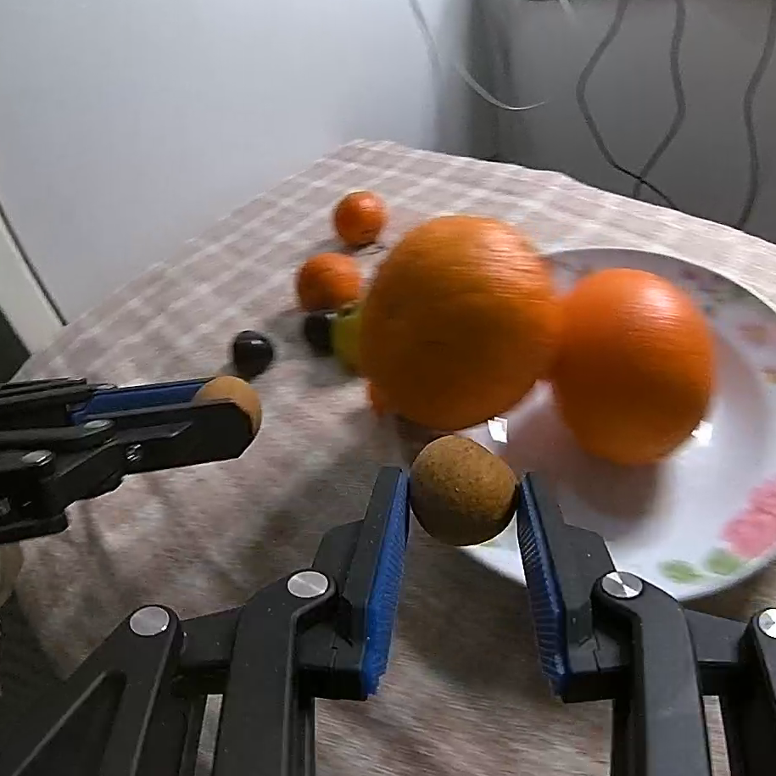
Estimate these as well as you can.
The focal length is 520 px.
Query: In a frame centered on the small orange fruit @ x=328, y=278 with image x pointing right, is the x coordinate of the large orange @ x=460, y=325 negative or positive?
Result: positive
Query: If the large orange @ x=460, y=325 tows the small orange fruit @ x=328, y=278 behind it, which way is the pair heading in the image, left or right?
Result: right
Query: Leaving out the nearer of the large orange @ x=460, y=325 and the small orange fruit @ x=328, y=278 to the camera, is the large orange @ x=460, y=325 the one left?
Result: no
